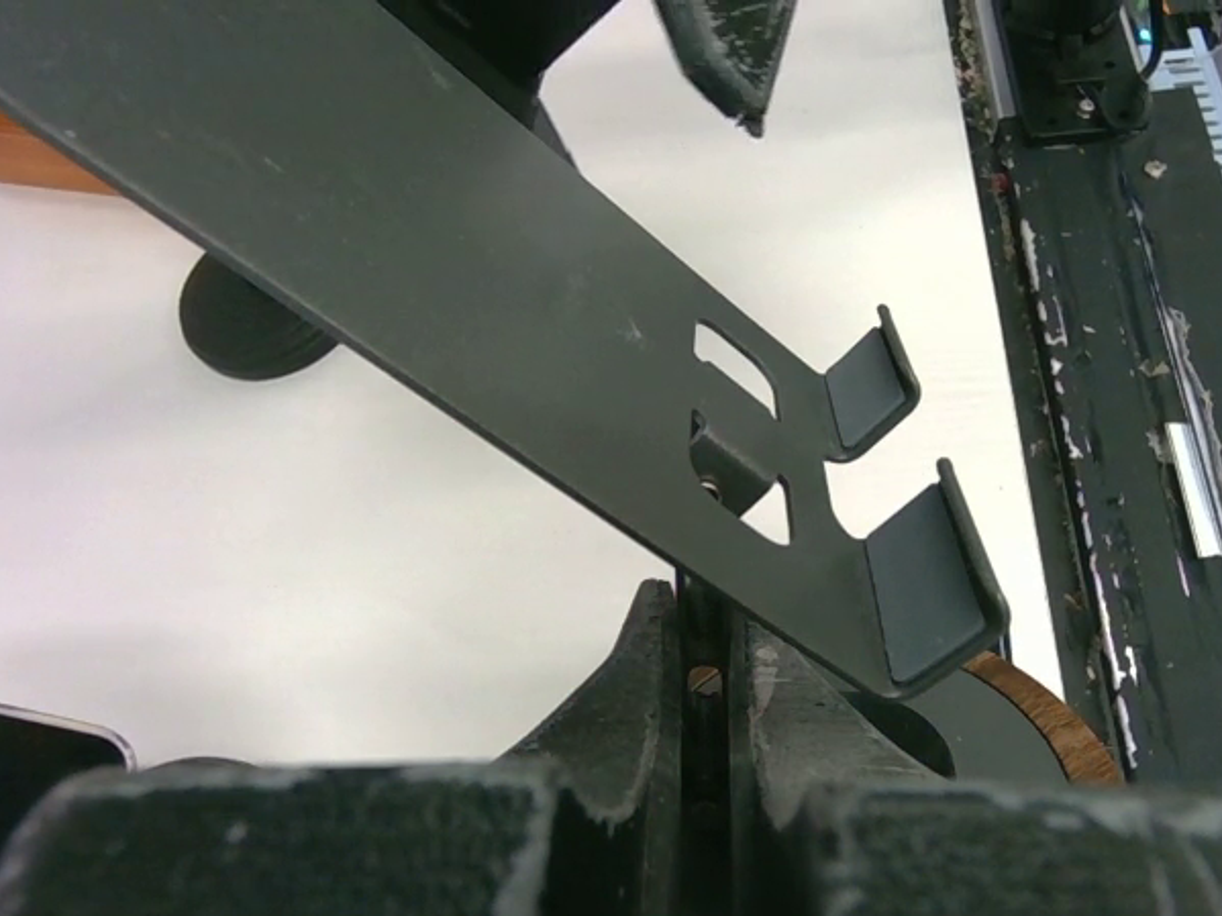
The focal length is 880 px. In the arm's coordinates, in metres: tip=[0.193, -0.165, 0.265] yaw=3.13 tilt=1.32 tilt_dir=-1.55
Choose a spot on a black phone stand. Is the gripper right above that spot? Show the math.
Black phone stand: pixel (457, 266)
Going straight down, the gripper lands at: (712, 602)
Gap right in the picture: about -0.012 m
Gap up in the picture: about 0.011 m
Picture right, in the arm's axes = (cos(yaw), sin(yaw)) = (cos(3.13), sin(3.13)) = (-1.000, 0.012)
Picture up, in the arm's axes = (-sin(yaw), cos(yaw)) = (-0.012, -1.000)
Move = gap right * picture right + gap up * picture up = -0.012 * (-1.000, 0.012) + 0.011 * (-0.012, -1.000) = (0.012, -0.011) m
New position = tip + move = (0.193, -0.165) + (0.012, -0.011) = (0.205, -0.176) m
Length of the move = sqrt(0.012^2 + (-0.011)^2) = 0.016 m
Lined up (within 0.02 m)? 0.016 < 0.02, so yes
